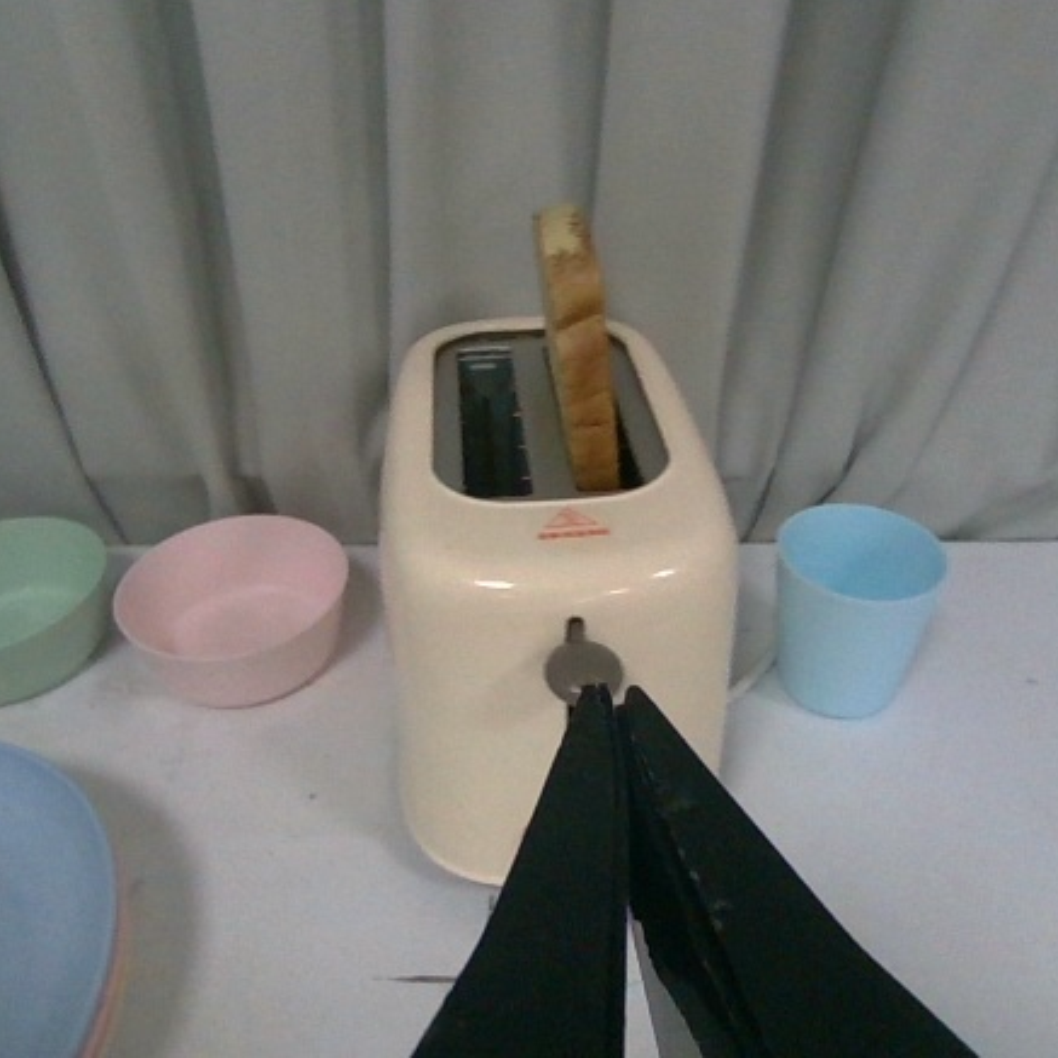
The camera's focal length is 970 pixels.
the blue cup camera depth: 47.6 cm
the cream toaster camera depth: 31.3 cm
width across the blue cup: 6.7 cm
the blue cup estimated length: 10.0 cm
